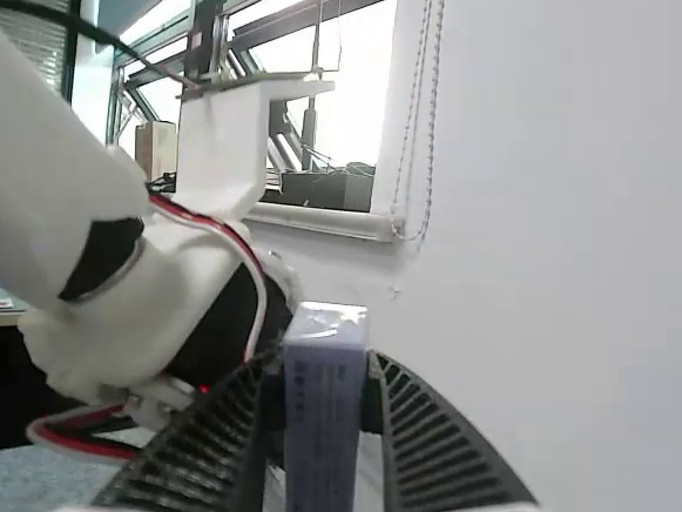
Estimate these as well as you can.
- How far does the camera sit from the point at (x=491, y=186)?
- 22.3 inches.
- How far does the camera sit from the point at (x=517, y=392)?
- 20.3 inches.
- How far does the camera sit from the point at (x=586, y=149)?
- 19.2 inches.
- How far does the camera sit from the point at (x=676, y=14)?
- 17.1 inches.
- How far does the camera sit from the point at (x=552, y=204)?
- 20.0 inches.
